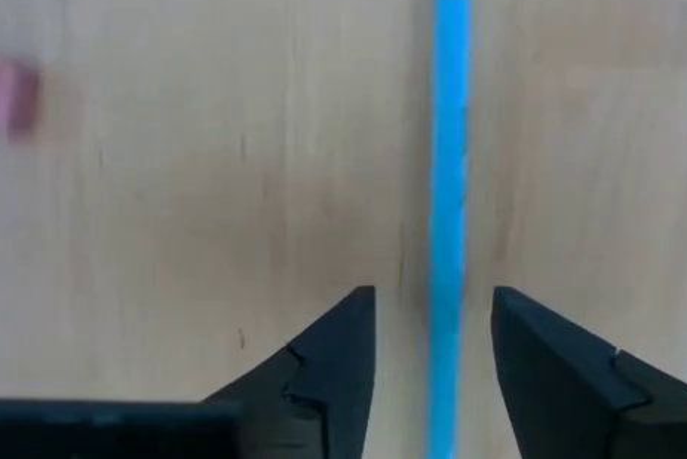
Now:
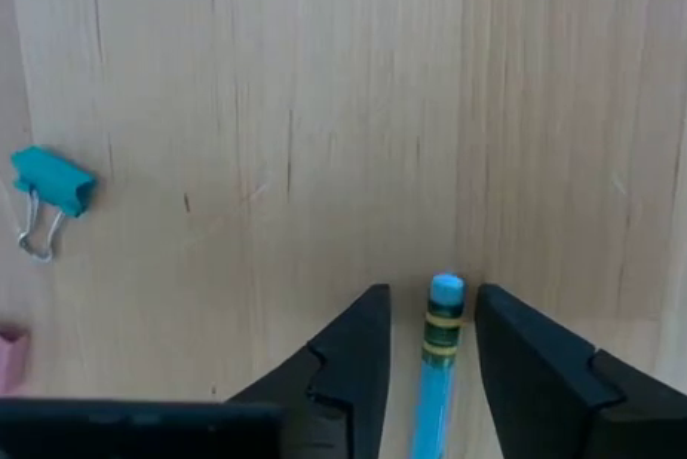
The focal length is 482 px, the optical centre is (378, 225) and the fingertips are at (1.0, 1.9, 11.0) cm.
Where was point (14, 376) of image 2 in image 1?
[19, 119]
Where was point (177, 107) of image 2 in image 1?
out of view
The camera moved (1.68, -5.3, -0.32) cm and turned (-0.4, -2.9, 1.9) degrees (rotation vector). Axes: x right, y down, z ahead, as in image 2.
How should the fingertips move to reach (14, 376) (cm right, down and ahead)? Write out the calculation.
Match in image 1: (19, 119)
Lens distortion: small
Corrected for the turn = (19, 119) rotated by (0.4, 2.9, -1.9) degrees = (52, 130)
Parallax in y = 130 − 376 = -246 px
Pixels from centre = 130 − 225 = -95 px
Depth = (focal length × move down − pixels from centre × move ahead) ÷ parallax = (482 × (-5.3) − (-95) × (-0.32)) ÷ (-246) = (-2554.6 − 30.4) ÷ (-246) = -2585 ÷ (-246) = 10.5 cm
Right of the camera = (x − centre x) × depth ÷ focal length = (14 − 378) × 10.5 ÷ 482 = -7.9 cm
Down from the camera = (y − centre y) × depth ÷ focal length = (376 − 225) × 10.5 ÷ 482 = 3.3 cm
From the fingertips = (right, down, depth) − fingertips = (-7.9, 3.3, 10.5) − (1.0, 1.9, 11.0) = (-8.9, 1.4, -0.5) cm
Would closing now pinch that exact spot? no
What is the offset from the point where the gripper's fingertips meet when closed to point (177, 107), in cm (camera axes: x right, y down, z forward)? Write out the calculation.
Match in image 1: out of view, so can't triangulate
Estimated depth ≈ 9.8 cm
Right of the camera = (x − centre x) × depth ÷ focal length = (177 − 378) × 9.8 ÷ 482 = -4.1 cm
Down from the camera = (y − centre y) × depth ÷ focal length = (107 − 225) × 9.8 ÷ 482 = -2.4 cm
From the fingertips = (right, down, depth) − fingertips = (-4.1, -2.4, 9.8) − (1.0, 1.9, 11.0) = (-5.1, -4.3, -1.2) cm
Would closing now pinch that exact spot? no
